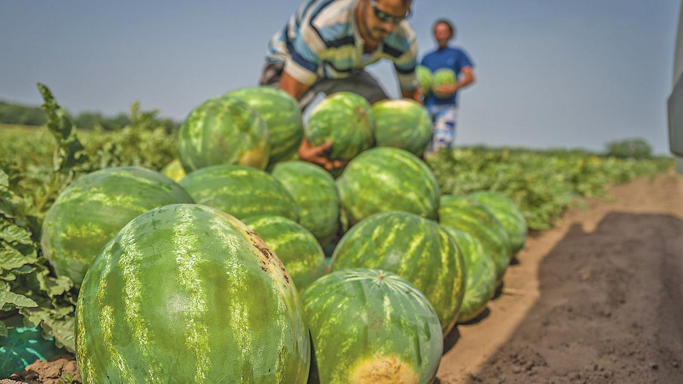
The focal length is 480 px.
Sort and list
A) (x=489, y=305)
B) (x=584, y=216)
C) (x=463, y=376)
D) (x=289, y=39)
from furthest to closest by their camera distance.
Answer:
(x=584, y=216) → (x=289, y=39) → (x=489, y=305) → (x=463, y=376)

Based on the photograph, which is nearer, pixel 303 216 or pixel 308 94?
pixel 303 216

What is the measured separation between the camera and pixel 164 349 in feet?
4.02

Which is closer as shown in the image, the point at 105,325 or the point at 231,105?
the point at 105,325

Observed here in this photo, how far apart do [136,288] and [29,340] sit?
911 millimetres

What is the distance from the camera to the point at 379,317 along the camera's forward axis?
1746mm

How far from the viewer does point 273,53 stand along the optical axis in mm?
5270

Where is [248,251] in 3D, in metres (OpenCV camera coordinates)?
(-0.28, 0.18, 1.44)

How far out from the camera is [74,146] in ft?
8.33

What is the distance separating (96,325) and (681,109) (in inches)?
116

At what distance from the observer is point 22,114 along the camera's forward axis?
1436 centimetres

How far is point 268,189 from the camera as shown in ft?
8.14

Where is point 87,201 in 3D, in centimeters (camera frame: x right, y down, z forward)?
(-99, 3, 187)

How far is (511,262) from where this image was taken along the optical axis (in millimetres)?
4237

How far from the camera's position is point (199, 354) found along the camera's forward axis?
123cm

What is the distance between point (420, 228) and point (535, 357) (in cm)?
86

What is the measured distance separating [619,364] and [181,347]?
2073 mm

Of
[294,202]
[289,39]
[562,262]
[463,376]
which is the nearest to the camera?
[463,376]

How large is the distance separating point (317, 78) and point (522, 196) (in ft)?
8.87

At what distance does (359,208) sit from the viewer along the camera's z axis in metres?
3.04

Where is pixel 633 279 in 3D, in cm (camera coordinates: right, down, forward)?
(223, 67, 365)

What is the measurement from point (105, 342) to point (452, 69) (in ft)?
26.0

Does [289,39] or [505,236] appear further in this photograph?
[289,39]
